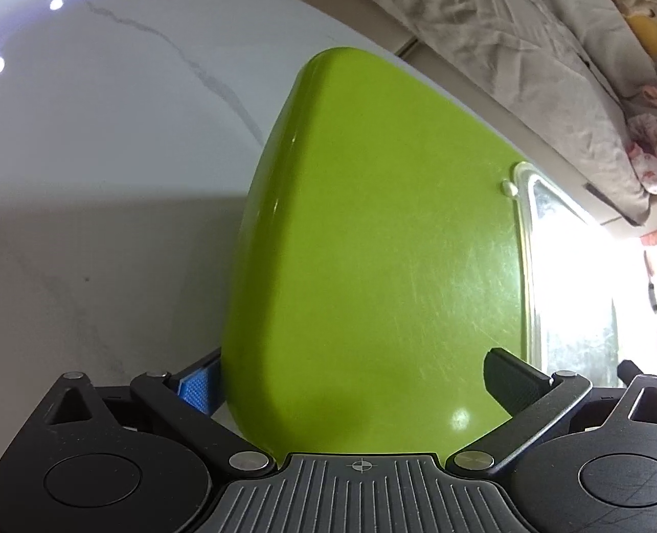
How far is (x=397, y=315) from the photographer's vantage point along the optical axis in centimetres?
14.8

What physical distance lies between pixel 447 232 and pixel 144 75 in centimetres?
29.8

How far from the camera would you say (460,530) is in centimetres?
4.6

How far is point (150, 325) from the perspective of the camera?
0.817 feet

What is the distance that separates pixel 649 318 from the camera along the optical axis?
196.5 centimetres

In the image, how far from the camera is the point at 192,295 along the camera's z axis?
271 millimetres

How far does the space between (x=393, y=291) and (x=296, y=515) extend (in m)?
0.11

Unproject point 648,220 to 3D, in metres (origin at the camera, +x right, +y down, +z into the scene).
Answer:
(1.267, -0.178, 1.128)

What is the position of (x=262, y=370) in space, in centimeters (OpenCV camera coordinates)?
(-2.1, 3.2, 11.4)

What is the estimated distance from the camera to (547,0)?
99.6cm

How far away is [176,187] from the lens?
28.4 cm

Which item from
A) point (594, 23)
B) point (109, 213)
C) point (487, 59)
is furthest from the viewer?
point (594, 23)

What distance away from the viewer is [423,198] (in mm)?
180

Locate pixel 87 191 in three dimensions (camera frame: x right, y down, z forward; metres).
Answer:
(-0.185, -0.055, 0.246)

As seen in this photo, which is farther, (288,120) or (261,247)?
(288,120)

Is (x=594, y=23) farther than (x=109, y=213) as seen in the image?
Yes

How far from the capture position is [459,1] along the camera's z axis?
0.69 meters

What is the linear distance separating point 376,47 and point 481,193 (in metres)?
0.37

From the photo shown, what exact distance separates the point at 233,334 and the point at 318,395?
0.03 meters

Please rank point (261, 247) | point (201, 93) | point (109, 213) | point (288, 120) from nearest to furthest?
point (261, 247)
point (288, 120)
point (109, 213)
point (201, 93)

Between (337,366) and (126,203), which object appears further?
(126,203)

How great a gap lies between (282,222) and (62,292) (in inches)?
7.59

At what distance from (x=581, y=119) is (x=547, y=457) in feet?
3.84
